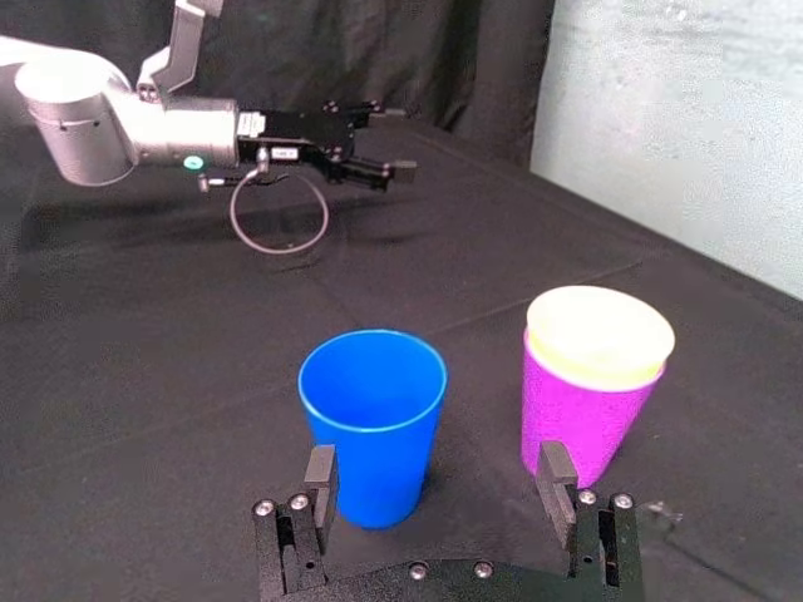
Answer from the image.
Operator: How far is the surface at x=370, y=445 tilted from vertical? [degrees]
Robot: 7
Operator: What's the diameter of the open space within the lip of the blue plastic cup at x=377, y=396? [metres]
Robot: 0.061
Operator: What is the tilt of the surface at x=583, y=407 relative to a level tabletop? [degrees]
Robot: 83
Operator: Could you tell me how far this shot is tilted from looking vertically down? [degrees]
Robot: 56
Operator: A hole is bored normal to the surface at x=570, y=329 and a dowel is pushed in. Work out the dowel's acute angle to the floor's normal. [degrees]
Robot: 2
